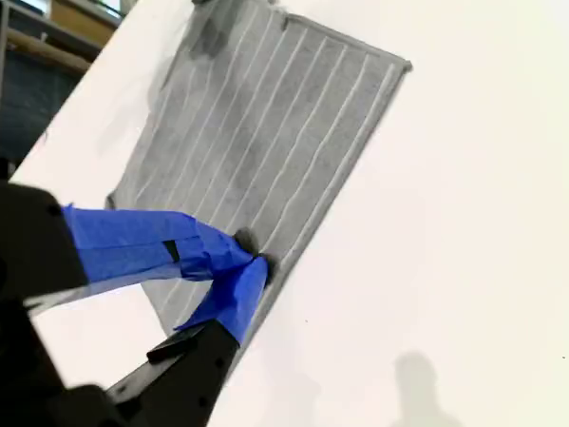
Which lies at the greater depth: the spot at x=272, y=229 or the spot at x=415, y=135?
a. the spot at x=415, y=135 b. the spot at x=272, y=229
b. the spot at x=272, y=229
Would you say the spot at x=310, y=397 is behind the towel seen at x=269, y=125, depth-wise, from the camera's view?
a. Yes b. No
b. No
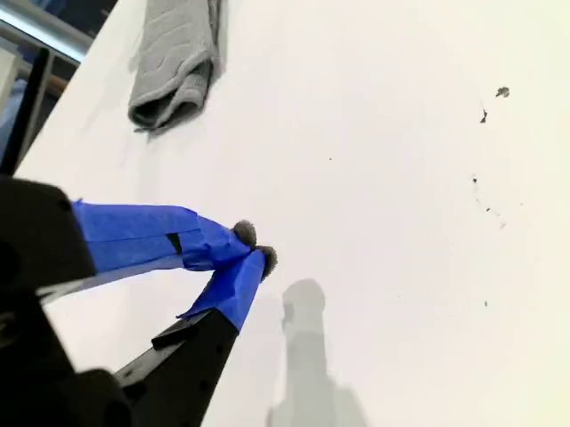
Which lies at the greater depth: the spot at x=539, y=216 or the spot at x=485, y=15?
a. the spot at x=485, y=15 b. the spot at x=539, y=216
a. the spot at x=485, y=15
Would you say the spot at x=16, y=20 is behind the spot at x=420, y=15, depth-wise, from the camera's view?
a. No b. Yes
b. Yes
